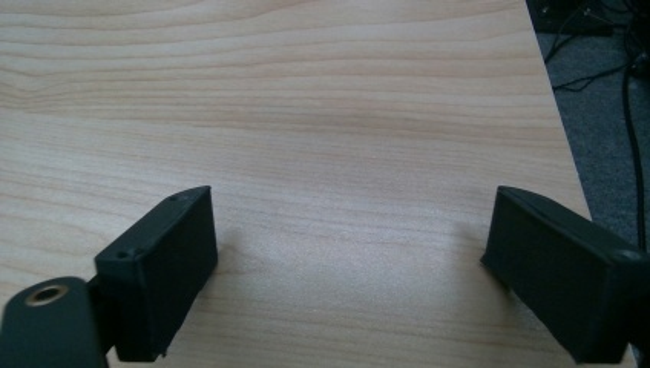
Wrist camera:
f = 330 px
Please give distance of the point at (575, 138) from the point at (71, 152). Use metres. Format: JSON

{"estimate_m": 1.159}

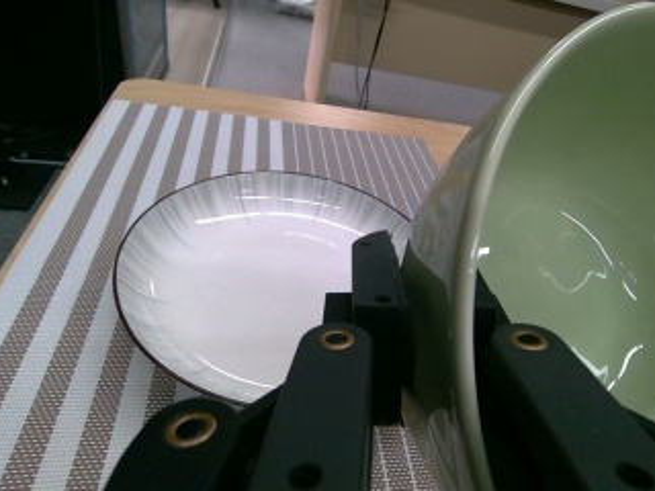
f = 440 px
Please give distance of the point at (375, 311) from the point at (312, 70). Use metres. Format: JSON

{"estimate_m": 1.972}

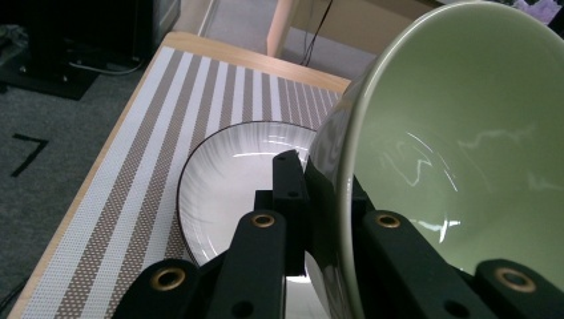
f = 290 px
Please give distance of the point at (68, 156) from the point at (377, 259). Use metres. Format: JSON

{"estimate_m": 1.132}

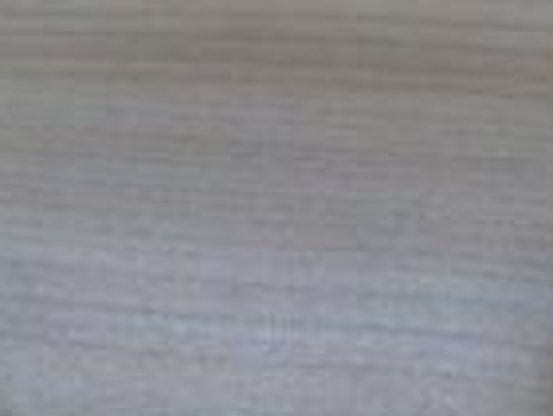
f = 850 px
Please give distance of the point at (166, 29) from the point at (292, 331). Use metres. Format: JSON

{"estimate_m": 0.050}

